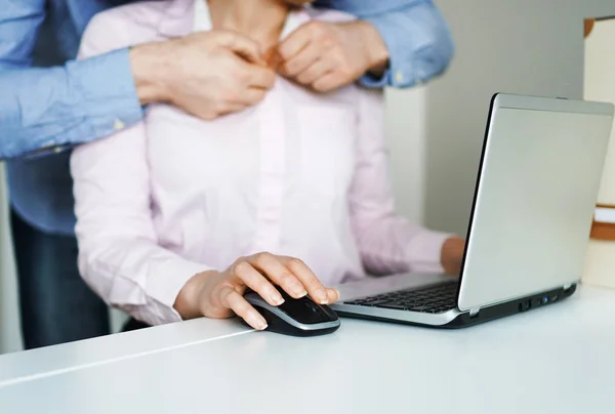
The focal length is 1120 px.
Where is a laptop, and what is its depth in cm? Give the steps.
Location: (508, 220)
Opposite edges: (420, 325), (609, 104)
Apparent span = sqrt((609 - 420)^2 + (325 - 104)^2) = 291 px
Real span ≈ 27.1 cm
Distance = focal length * real span / apparent span = 1120 * 27.1 / 291 = 104.3 cm
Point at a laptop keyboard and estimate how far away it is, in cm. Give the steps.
Location: (415, 299)
Opposite edges: (345, 303), (456, 295)
Apparent span = sqrt((456 - 345)^2 + (303 - 295)^2) = 111 px
Real span ≈ 10.9 cm
Distance = focal length * real span / apparent span = 1120 * 10.9 / 111 = 110.0 cm
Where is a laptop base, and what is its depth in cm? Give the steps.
Location: (481, 315)
Opposite edges: (341, 317), (575, 290)
Apparent span = sqrt((575 - 341)^2 + (317 - 290)^2) = 236 px
Real span ≈ 22.5 cm
Distance = focal length * real span / apparent span = 1120 * 22.5 / 236 = 106.8 cm
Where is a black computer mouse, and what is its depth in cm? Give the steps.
Location: (295, 316)
Opposite edges: (244, 296), (338, 325)
Apparent span = sqrt((338 - 244)^2 + (325 - 296)^2) = 98 px
Real span ≈ 8.9 cm
Distance = focal length * real span / apparent span = 1120 * 8.9 / 98 = 101.7 cm
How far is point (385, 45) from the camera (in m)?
1.479
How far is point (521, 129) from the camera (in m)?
0.983
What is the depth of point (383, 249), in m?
1.498
